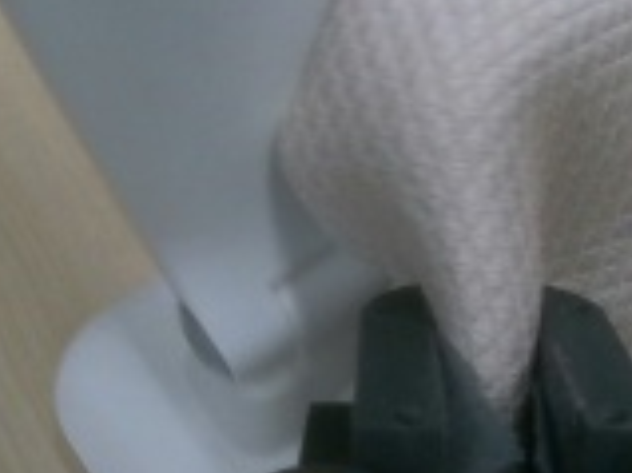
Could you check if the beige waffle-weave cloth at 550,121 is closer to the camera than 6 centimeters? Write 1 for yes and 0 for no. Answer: 0
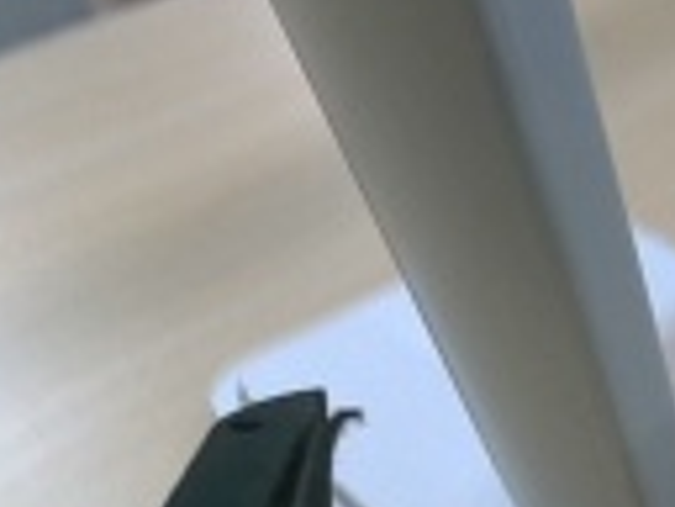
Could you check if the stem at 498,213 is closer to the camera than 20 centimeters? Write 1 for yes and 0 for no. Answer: 1
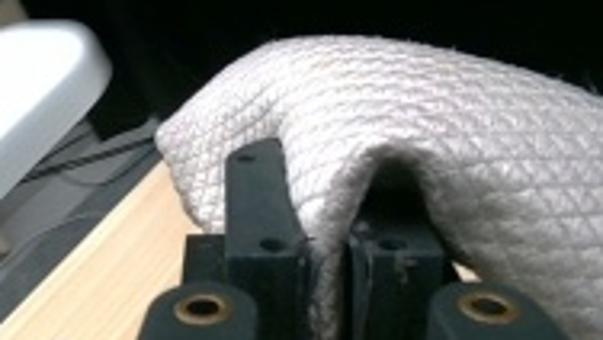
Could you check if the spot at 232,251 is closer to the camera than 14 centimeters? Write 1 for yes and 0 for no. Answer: 1
